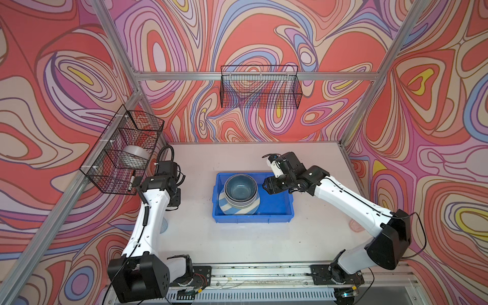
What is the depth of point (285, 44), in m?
0.85
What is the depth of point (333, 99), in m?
1.06
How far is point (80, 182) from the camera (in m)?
0.60
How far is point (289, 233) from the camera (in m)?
0.87
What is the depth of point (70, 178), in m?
0.60
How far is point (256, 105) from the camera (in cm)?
109.7
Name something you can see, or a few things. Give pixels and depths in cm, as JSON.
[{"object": "dark blue bowl", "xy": [241, 191], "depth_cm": 88.9}, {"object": "white tape roll", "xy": [130, 156], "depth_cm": 71.0}]
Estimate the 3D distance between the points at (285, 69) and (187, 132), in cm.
70.1
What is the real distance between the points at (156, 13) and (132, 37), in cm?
15.2
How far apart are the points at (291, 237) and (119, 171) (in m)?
0.80
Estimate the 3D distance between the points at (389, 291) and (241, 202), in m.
0.67
